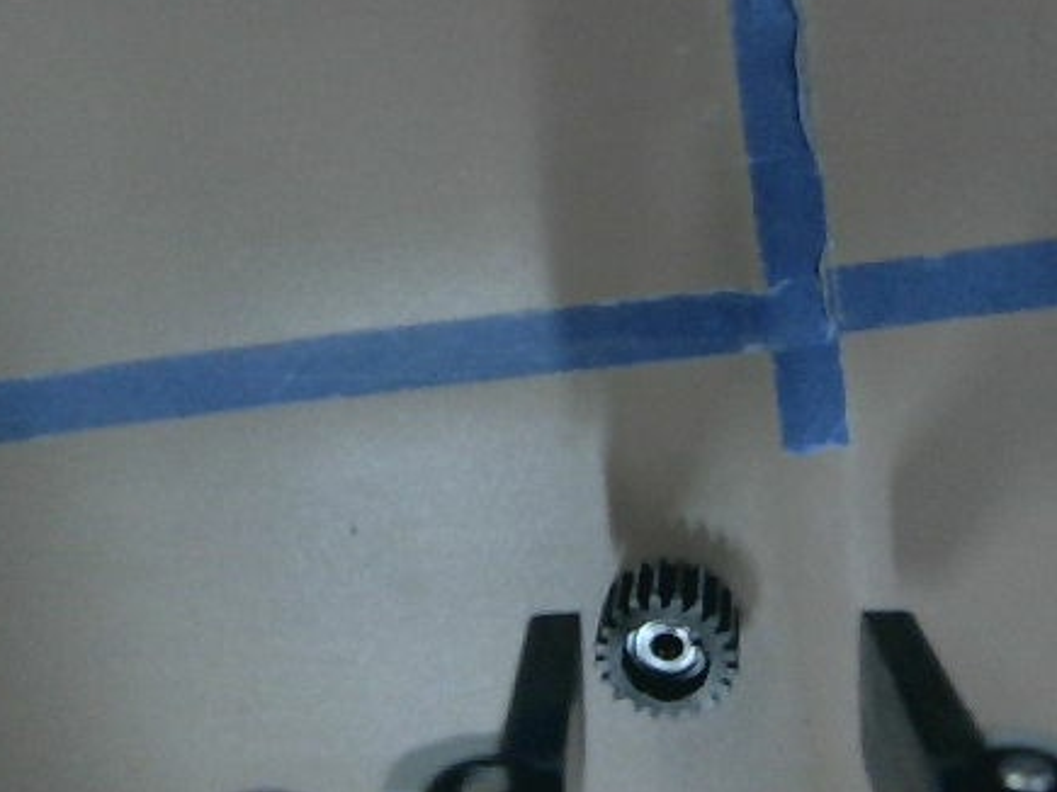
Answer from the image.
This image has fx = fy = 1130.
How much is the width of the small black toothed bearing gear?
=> 21 mm
